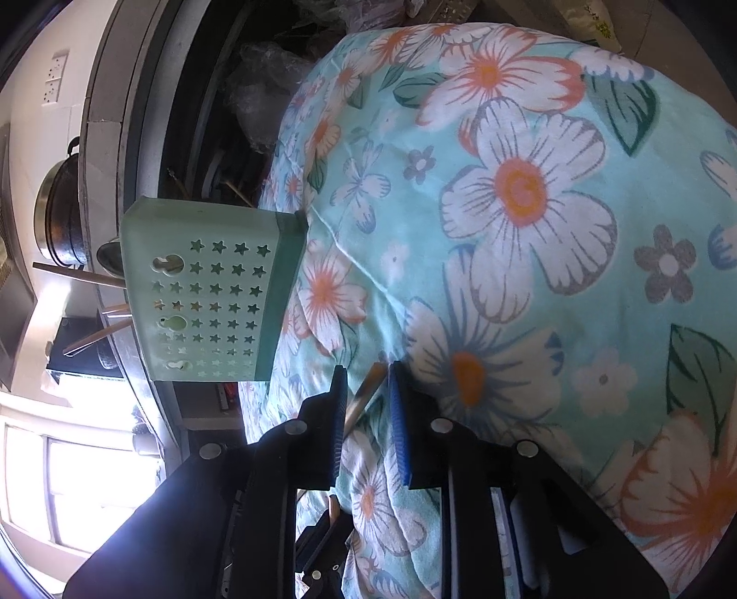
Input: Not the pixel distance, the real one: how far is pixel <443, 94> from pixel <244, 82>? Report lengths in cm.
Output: 48.8 cm
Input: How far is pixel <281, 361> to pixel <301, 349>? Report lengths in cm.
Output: 3.8 cm
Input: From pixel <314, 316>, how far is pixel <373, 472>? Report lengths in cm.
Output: 9.3 cm
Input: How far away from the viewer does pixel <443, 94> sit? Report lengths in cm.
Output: 9.5 cm
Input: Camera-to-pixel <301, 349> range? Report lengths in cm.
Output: 17.4 cm
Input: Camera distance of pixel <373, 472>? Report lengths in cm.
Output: 11.5 cm
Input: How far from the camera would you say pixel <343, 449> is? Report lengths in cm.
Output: 13.7 cm
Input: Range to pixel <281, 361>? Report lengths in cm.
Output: 20.2 cm
